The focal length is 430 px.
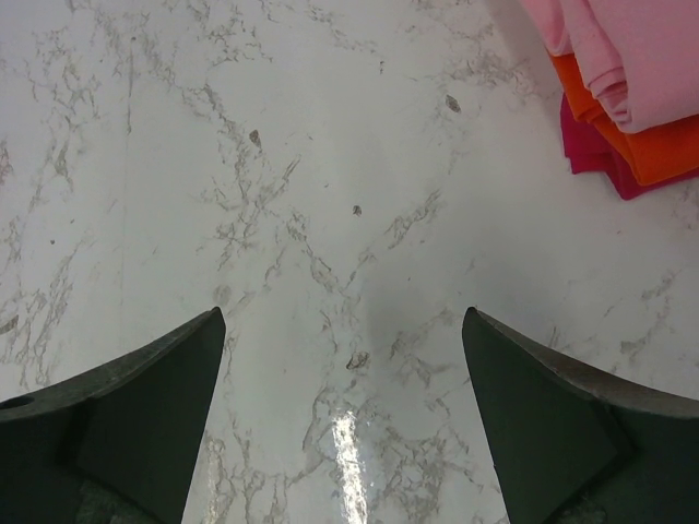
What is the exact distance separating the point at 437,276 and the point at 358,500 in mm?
114

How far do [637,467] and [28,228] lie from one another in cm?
41.5

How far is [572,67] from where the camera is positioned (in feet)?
0.587

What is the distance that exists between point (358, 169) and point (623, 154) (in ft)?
0.430

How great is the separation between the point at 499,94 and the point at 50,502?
0.246 meters

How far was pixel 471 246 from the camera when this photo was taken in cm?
21.4

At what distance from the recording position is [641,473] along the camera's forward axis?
0.199 ft

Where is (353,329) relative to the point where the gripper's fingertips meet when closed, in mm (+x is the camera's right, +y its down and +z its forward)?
(5, 14, 75)

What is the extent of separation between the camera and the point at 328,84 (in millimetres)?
274

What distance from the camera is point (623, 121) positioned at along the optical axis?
15.4cm

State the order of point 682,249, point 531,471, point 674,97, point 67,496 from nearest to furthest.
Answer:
point 67,496 < point 531,471 < point 674,97 < point 682,249

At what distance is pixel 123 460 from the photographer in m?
0.084

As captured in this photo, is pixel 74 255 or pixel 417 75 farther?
pixel 74 255

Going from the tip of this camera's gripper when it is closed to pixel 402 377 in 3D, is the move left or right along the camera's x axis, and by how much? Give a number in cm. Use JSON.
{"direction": "right", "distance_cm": 2.9}

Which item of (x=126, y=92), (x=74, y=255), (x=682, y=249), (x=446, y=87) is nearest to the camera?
(x=682, y=249)

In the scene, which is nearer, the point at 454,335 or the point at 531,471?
the point at 531,471

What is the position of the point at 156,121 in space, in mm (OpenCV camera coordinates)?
(-145, -108, 322)

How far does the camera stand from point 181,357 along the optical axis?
0.368ft

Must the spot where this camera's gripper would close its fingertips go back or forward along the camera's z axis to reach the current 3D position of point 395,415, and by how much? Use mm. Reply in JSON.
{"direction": "forward", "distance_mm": 55}

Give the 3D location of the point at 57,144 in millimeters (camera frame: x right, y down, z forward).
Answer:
(-247, -101, 359)

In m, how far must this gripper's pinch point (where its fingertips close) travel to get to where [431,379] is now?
0.077

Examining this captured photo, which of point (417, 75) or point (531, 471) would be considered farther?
point (417, 75)

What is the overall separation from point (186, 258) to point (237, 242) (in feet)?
0.128

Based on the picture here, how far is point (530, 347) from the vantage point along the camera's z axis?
106 millimetres

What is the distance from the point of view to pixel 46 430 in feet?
0.206

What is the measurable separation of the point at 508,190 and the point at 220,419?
0.197 metres

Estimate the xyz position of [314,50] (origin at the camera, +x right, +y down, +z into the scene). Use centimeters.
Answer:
(-2.3, -14.3, 28.6)
